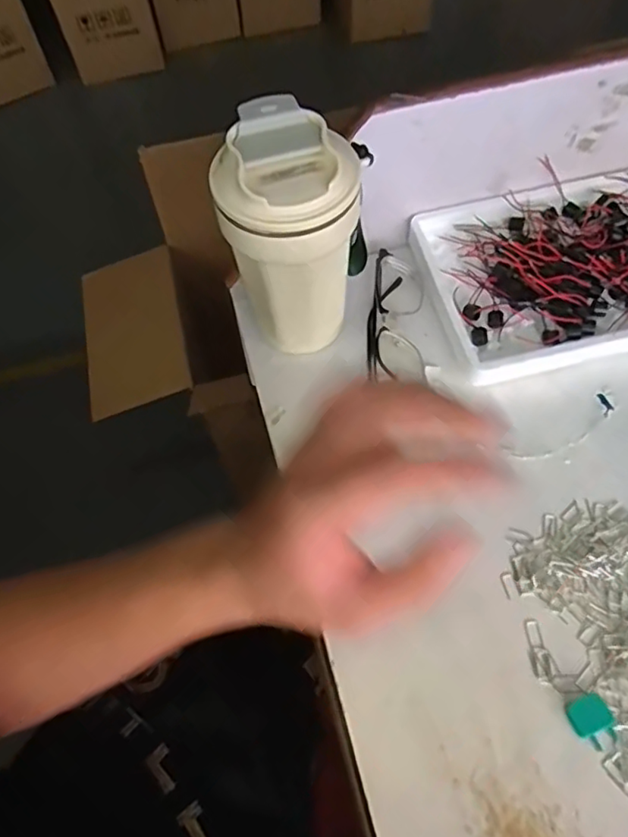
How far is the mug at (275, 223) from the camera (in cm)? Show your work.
Edge pixels: (283, 94), (283, 353)
Physical size: about 17.7 cm
Size in the image = 353 - 94 = 259 px
Focal length: about 580 px
Depth = focal length * physical size / size in the image = 580 * 17.7 / 259 = 39.6 cm
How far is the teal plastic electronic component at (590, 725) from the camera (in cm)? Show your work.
Edge pixels: (569, 701), (602, 750)
Physical size: about 3.2 cm
Size in the image = sqrt((602 - 569)^2 + (750 - 701)^2) = 59 px
Depth = focal length * physical size / size in the image = 580 * 3.2 / 59 = 31.5 cm
